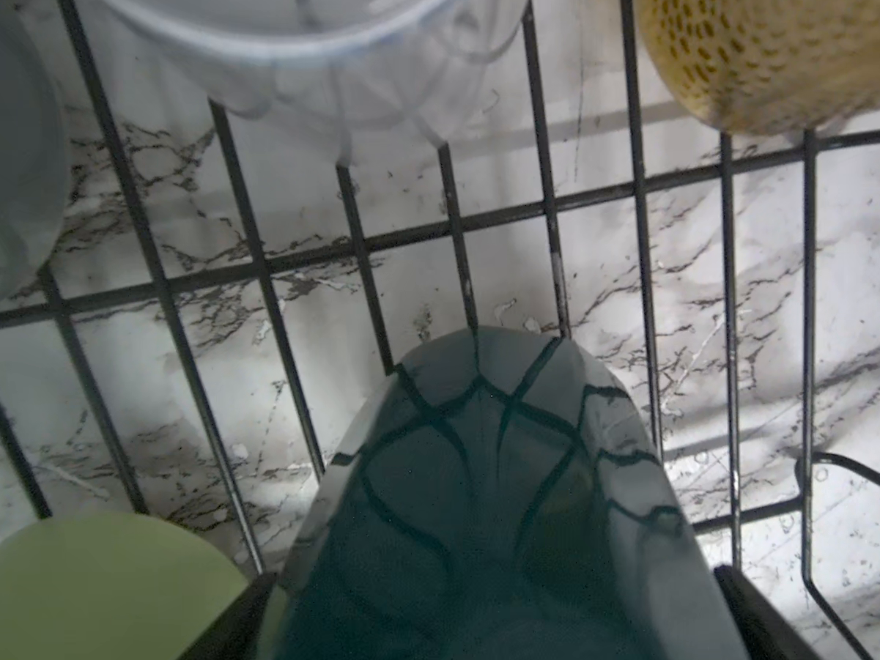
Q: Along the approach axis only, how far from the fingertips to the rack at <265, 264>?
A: About 6.8 cm, forward only.
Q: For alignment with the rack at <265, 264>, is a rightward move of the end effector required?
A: no
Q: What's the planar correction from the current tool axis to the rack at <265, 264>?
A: The gripper should go 6.0 cm left and 3.8 cm up.
